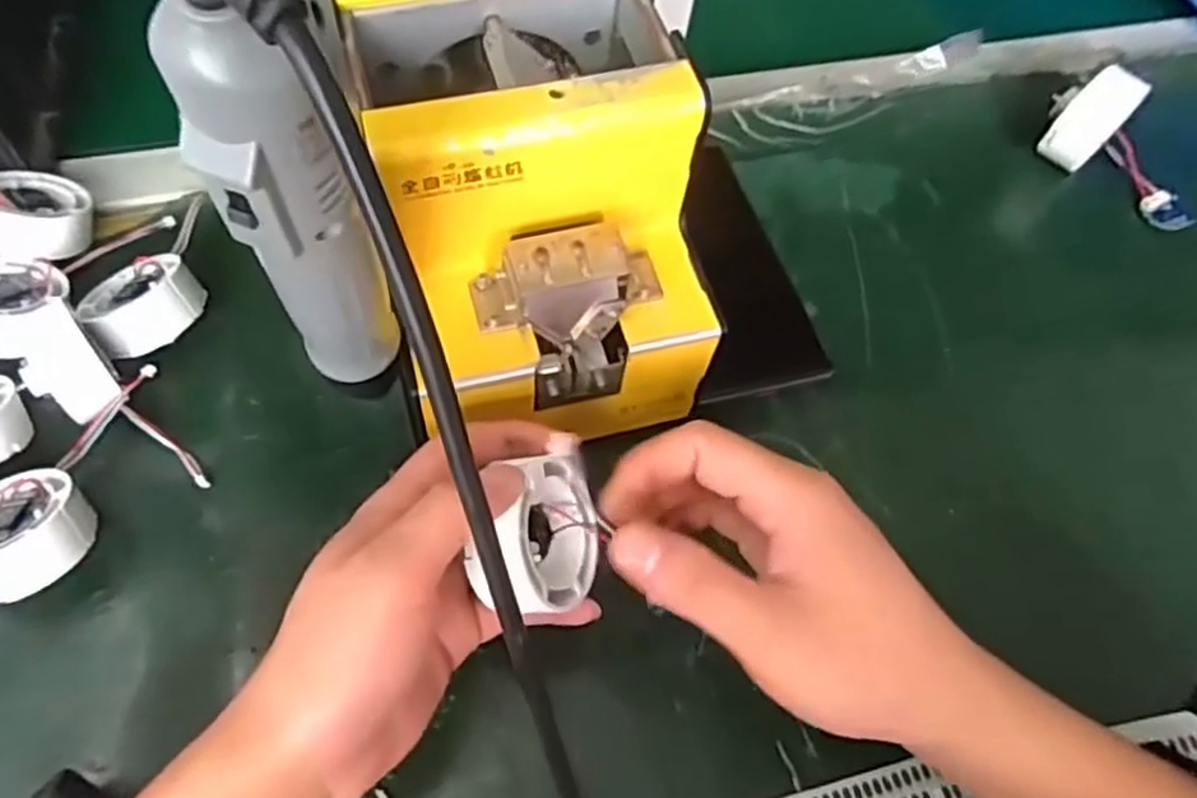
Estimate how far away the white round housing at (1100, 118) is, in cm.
45.5
